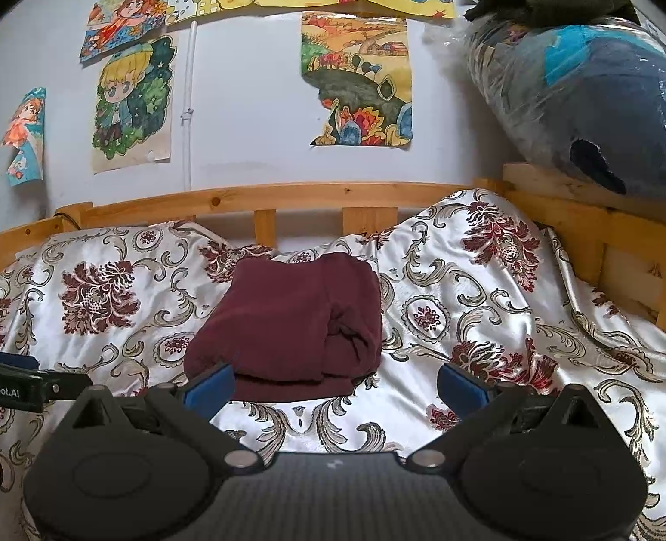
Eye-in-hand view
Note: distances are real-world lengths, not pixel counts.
Please determine how far apart the spot at pixel column 543, row 225 and the spot at pixel column 263, row 216 are. 57.9 cm
Estimate the true distance between the spot at pixel column 66, row 219 and the spot at pixel column 488, row 204. 97.9 cm
camera to the spot at pixel column 66, row 219 distance pls 61.3 cm
